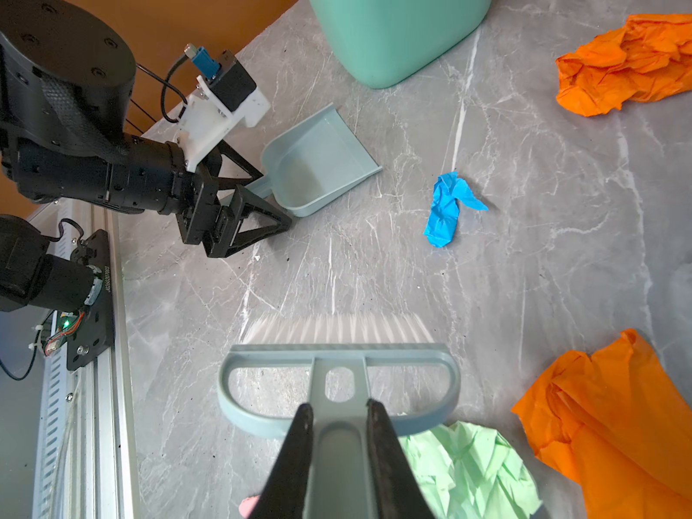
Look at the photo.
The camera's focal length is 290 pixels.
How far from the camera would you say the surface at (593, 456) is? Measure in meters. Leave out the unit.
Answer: 0.173
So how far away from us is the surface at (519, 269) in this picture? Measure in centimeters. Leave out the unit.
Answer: 23.4
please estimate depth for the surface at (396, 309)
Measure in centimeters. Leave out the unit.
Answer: 25.7
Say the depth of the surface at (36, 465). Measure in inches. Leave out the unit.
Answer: 13.4
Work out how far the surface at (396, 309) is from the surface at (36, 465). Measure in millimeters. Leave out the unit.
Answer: 453
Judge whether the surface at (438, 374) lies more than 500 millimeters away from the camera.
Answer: nope
